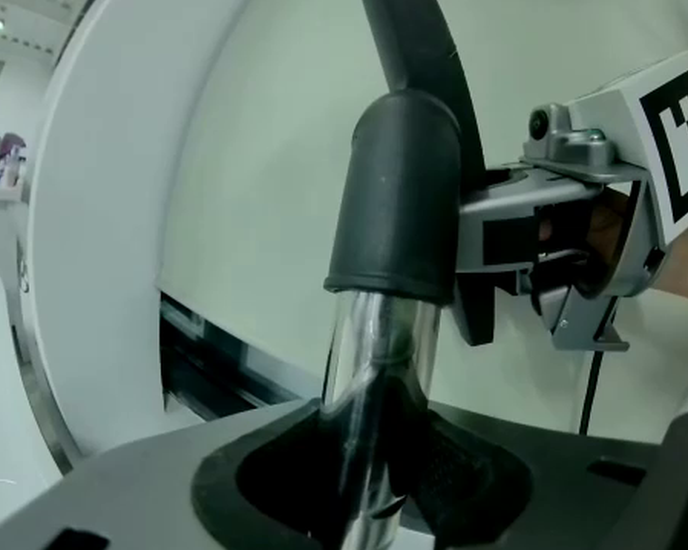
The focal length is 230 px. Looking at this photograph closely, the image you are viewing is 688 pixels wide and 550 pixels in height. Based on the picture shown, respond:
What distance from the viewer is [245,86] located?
24.8 cm

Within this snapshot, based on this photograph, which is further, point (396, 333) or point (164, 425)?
point (164, 425)

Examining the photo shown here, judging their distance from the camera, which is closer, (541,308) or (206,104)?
(541,308)

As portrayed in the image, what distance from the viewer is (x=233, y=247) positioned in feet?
0.85

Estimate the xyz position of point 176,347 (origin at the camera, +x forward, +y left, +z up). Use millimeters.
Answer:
(592, 500, -209)

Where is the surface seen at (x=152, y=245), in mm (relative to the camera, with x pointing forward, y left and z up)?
(303, 296, 48)

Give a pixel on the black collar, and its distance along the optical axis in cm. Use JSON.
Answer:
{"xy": [396, 196], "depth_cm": 6.7}

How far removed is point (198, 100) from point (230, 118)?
0.338ft

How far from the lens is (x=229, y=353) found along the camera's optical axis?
62.4 centimetres

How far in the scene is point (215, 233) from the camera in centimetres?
27.3

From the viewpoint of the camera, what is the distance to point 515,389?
0.15 m

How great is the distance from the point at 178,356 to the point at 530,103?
0.85 metres

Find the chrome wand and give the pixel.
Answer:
(370, 389)

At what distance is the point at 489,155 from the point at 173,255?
41.2 centimetres

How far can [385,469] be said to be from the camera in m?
0.06

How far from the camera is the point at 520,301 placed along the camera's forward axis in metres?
0.15

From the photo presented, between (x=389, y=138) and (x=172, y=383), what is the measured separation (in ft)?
2.25

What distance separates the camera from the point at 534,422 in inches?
5.69
